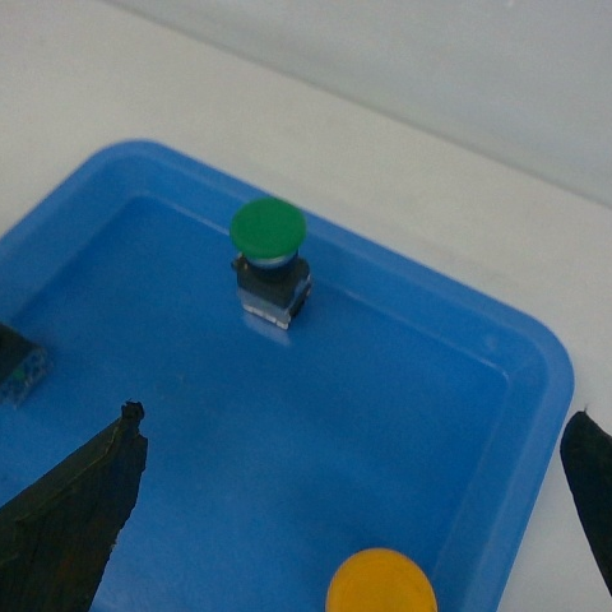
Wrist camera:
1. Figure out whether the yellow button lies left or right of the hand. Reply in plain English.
For the yellow button, it's right.
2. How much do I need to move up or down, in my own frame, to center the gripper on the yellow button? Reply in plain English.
Estimate: 10 centimetres down.
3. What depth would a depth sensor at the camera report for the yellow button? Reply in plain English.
I'd estimate 18 centimetres.
